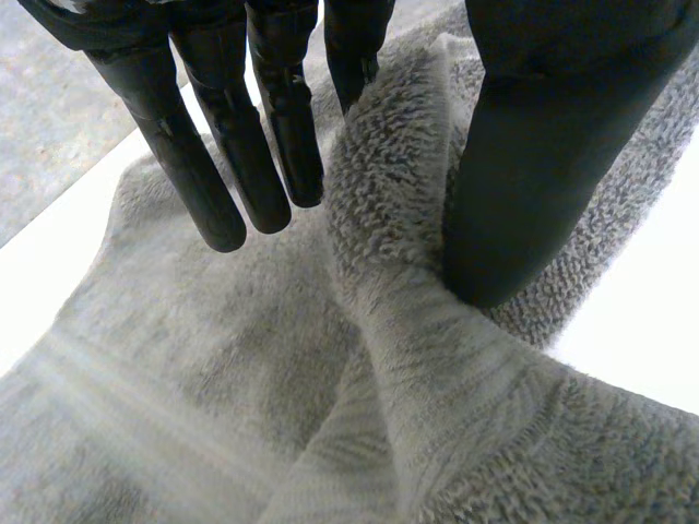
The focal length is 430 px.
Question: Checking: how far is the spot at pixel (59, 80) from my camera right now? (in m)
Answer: That's 0.526 meters.

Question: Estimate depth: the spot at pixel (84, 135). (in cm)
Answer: Somewhere near 55.8 centimeters.

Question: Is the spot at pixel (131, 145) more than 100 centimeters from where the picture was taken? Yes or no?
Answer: No

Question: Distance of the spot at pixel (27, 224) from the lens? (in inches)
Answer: The camera is 21.3 inches from the spot at pixel (27, 224).

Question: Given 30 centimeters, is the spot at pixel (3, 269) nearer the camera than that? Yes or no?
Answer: No

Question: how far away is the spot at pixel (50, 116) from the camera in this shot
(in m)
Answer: I'd estimate 0.530 meters.

